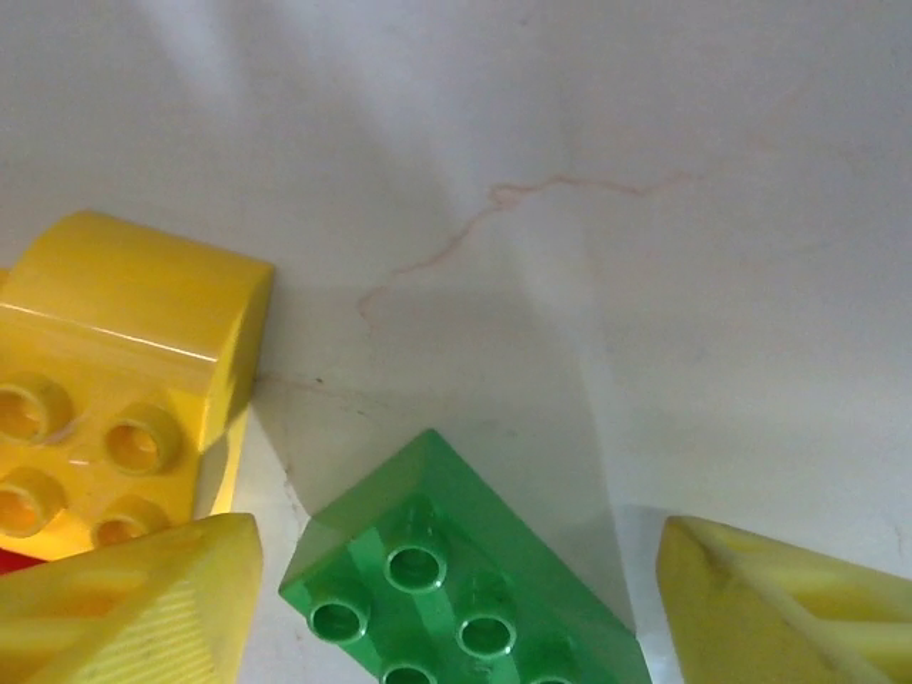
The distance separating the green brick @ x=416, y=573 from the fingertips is 0.02 meters.
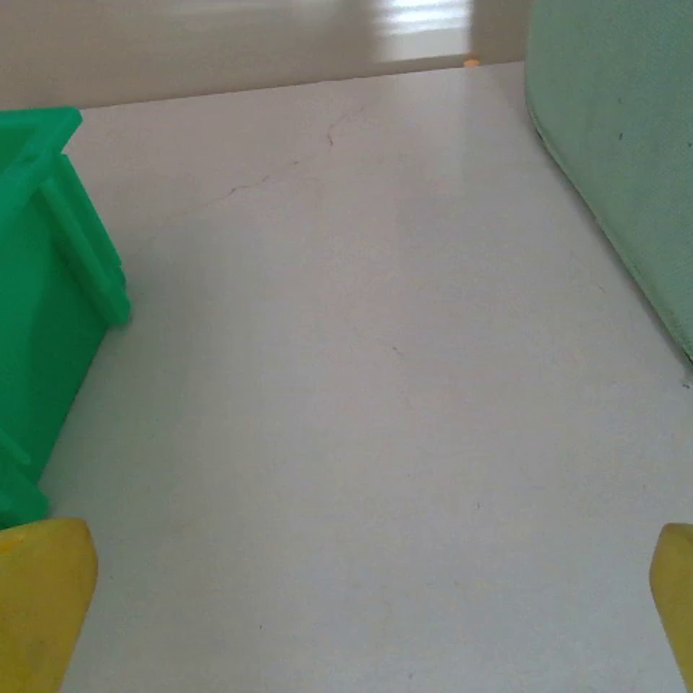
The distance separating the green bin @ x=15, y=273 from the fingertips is 0.14 meters.
